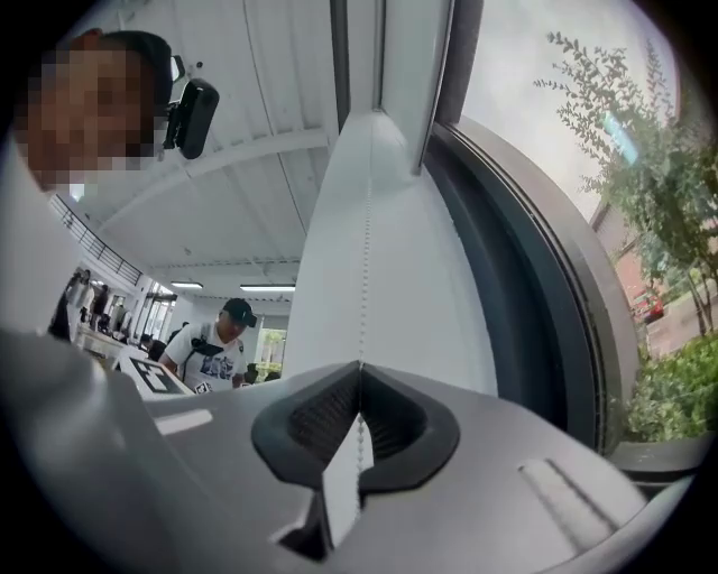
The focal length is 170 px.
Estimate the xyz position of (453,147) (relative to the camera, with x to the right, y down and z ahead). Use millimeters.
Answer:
(195, -286, 272)

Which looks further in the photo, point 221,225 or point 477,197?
point 221,225

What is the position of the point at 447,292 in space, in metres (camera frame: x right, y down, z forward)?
(0.101, 0.011, 0.186)

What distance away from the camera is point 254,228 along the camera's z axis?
79.53 inches

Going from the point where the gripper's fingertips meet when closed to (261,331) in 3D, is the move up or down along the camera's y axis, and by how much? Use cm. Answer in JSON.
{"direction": "down", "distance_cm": 122.7}

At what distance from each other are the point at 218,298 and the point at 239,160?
12.401 ft

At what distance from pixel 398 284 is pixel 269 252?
2821 millimetres

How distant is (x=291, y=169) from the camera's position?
4.502 ft

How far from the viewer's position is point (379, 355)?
155 mm

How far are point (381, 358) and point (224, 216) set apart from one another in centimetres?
263.7

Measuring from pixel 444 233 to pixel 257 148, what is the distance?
1591 mm

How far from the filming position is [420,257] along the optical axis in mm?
209

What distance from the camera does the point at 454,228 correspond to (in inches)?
9.39

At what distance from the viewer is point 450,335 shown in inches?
6.38

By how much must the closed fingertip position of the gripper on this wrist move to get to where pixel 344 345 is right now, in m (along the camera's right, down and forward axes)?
(-0.009, 0.009, 0.053)

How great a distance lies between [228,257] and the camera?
256.3 centimetres

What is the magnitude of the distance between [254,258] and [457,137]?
10.274ft

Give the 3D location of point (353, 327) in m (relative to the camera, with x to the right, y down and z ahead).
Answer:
(-0.007, 0.046, 0.168)

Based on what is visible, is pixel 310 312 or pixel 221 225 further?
pixel 221 225

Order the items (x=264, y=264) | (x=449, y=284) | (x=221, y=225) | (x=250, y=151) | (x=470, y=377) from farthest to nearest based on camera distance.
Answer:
(x=264, y=264)
(x=221, y=225)
(x=250, y=151)
(x=449, y=284)
(x=470, y=377)

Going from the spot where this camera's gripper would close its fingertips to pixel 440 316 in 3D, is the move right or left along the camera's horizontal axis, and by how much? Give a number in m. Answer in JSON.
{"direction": "right", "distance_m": 0.093}

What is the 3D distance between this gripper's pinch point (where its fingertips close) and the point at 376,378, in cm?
2.5

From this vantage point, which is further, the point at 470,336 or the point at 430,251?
the point at 430,251

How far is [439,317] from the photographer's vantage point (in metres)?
0.17

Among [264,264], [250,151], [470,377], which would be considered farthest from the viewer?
[264,264]

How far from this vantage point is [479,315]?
0.17 m

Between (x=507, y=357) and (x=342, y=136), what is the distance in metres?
0.66
